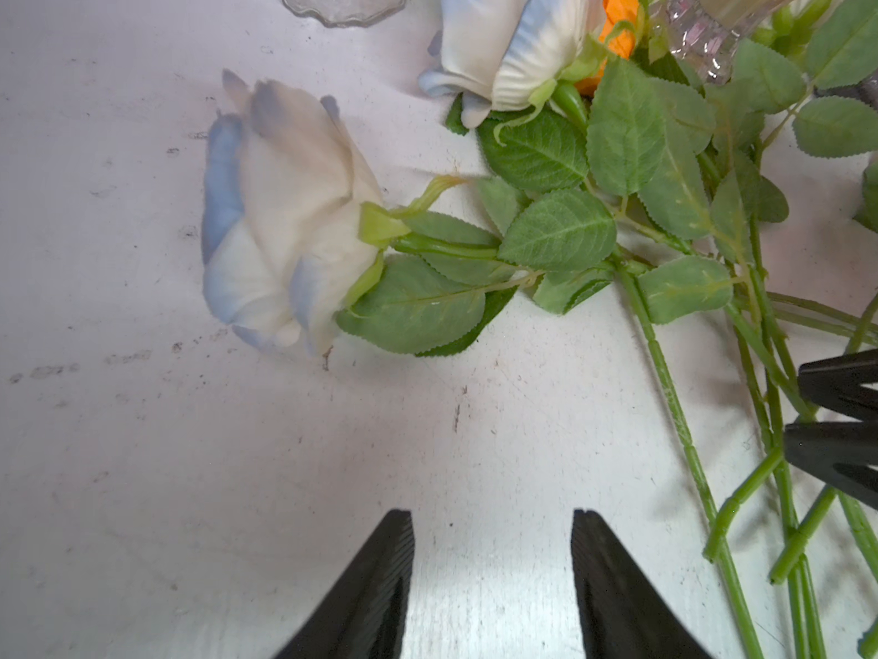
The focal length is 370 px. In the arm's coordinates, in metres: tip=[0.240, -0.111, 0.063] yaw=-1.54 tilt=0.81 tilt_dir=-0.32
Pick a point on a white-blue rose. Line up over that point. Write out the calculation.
White-blue rose: at (290, 180)
Going straight down, the gripper lands at: (442, 500)
Gap right in the picture ≈ -0.056 m
Gap up in the picture ≈ 0.081 m
Picture right, in the arm's axes = (cos(yaw), sin(yaw)) = (cos(-1.54), sin(-1.54)) = (0.031, -1.000)
Picture up, in the arm's axes = (-sin(yaw), cos(yaw)) = (1.000, 0.031)
Move = gap right · picture right + gap up · picture up = -0.056 · (0.031, -1.000) + 0.081 · (1.000, 0.031) = (0.079, 0.059) m
Target = tip + move = (0.240, -0.111) + (0.079, 0.059) = (0.319, -0.052) m
Length of the move = √(0.079² + 0.059²) = 0.099 m
Lined up already (within 0.02 m)? 0.099 ≥ 0.02, so no
